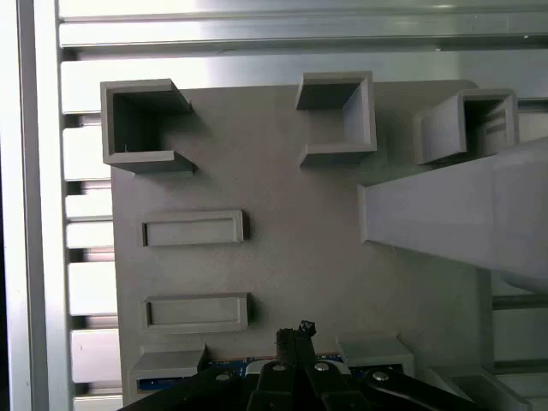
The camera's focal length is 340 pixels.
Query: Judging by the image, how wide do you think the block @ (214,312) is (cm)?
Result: 2.0 cm.
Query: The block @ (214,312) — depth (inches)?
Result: 7.2 in.
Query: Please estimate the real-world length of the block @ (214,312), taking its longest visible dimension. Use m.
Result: 0.056 m.
